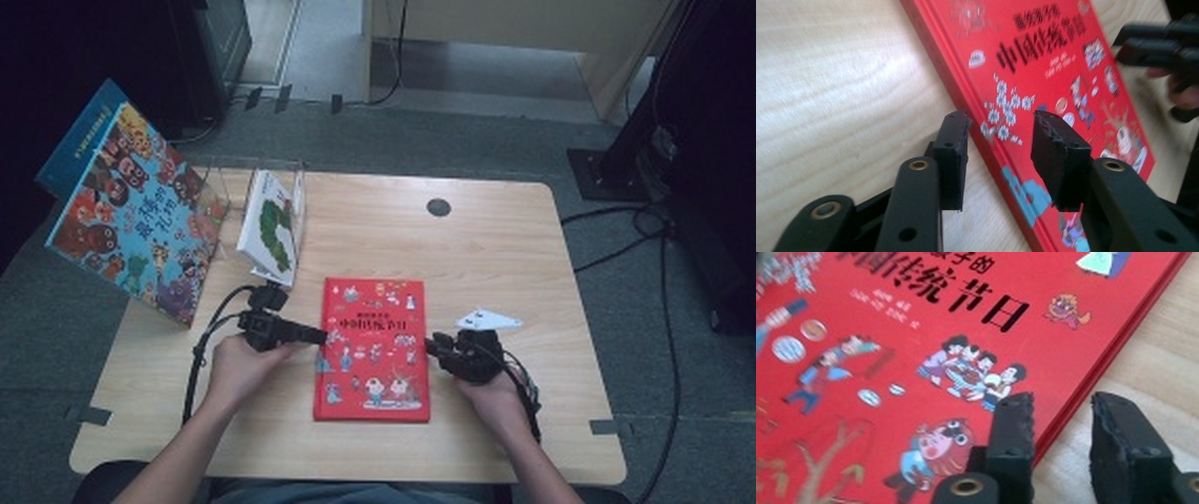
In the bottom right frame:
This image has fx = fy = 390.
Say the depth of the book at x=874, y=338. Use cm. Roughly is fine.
Approximately 15 cm.
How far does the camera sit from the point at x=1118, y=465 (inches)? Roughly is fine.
Somewhere near 3 in.
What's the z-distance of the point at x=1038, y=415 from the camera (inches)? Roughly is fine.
Estimated at 4 in.
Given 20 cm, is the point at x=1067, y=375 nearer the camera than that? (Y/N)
Y.
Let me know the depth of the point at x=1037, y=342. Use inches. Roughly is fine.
That's 5 in.
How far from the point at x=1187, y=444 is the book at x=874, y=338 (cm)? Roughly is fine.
About 11 cm.
